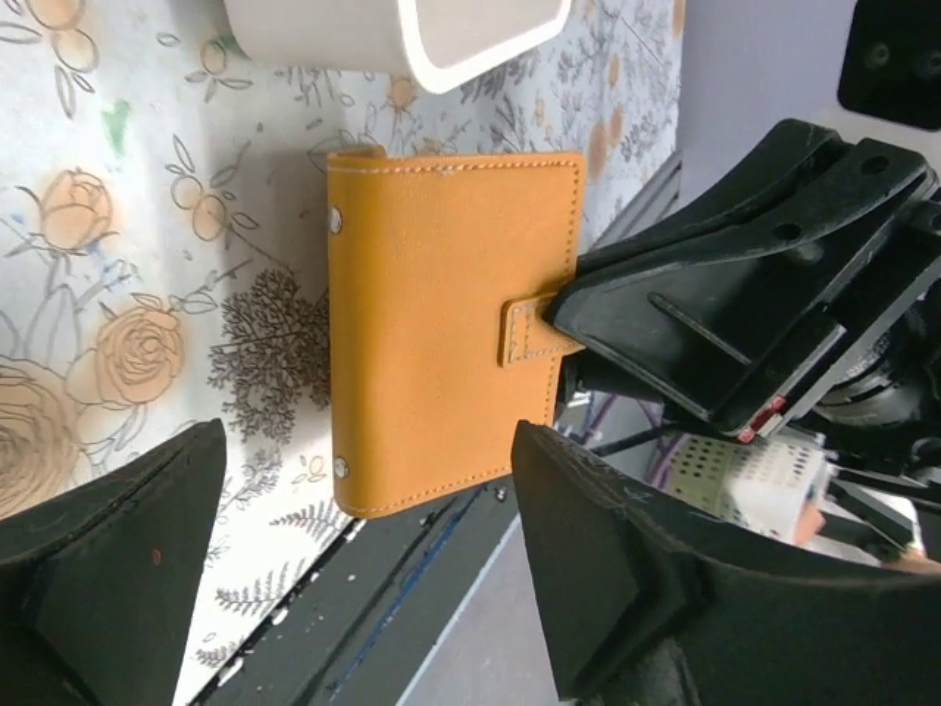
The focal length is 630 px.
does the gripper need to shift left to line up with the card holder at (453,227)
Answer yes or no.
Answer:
no
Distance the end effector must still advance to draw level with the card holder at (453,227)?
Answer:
5.3 centimeters
